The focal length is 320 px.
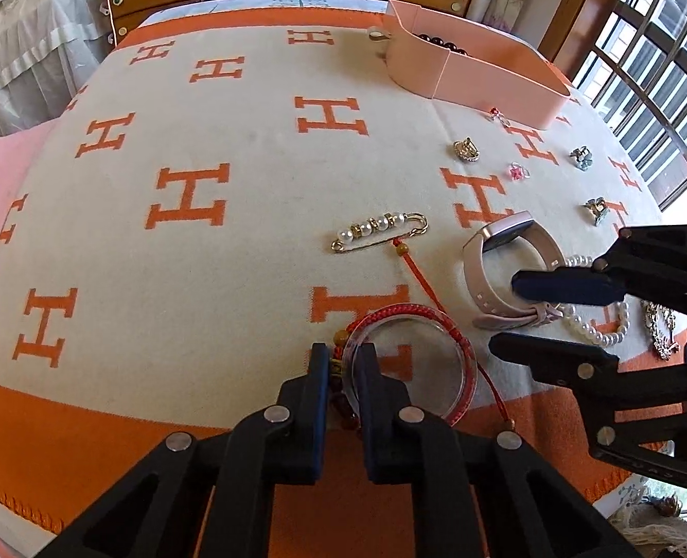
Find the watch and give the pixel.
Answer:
(493,275)

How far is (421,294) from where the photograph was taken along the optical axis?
5.80 inches

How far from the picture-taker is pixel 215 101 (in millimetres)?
192

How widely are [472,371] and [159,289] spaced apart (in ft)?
0.49

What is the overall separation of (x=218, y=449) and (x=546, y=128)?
34.0 centimetres

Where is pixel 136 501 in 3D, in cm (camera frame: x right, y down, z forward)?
(-4.7, 5.1, 4.7)

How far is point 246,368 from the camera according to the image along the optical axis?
12.4cm

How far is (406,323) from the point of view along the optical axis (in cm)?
14.1

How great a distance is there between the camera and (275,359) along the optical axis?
0.416ft

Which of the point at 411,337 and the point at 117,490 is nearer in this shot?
the point at 117,490

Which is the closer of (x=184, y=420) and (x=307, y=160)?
(x=184, y=420)

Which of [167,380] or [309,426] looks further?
[167,380]

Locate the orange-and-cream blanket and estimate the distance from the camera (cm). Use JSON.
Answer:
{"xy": [235, 141], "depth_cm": 17.5}

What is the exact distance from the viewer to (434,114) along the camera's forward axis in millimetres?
212

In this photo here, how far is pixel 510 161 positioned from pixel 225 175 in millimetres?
198

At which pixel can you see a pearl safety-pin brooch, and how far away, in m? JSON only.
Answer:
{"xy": [380, 230], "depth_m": 0.158}

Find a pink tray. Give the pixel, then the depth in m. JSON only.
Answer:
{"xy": [472, 74], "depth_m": 0.196}

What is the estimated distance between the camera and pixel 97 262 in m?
0.13

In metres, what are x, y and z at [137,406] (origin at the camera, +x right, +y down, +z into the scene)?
(-0.089, 0.056, 0.108)

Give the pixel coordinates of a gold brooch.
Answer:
[663,329]

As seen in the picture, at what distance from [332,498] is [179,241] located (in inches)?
5.41

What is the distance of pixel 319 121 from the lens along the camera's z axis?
19.1 centimetres
